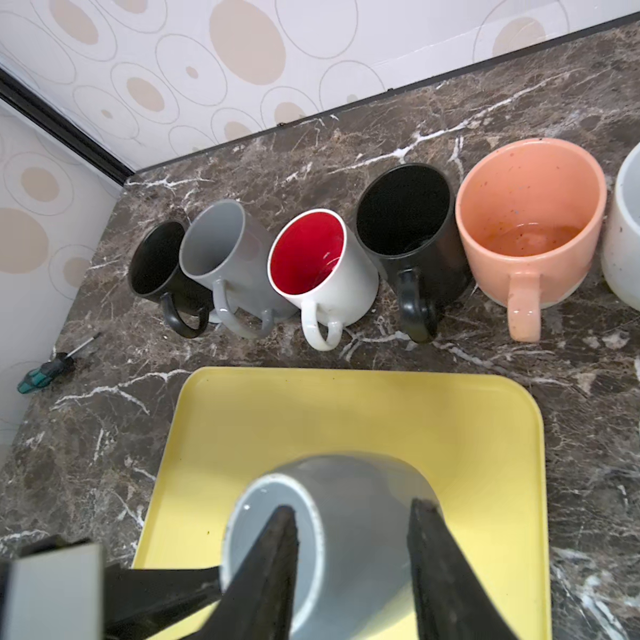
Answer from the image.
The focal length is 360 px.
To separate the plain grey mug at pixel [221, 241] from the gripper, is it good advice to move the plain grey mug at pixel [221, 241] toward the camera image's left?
Yes
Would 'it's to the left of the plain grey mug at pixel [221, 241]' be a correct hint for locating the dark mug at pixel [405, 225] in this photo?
No
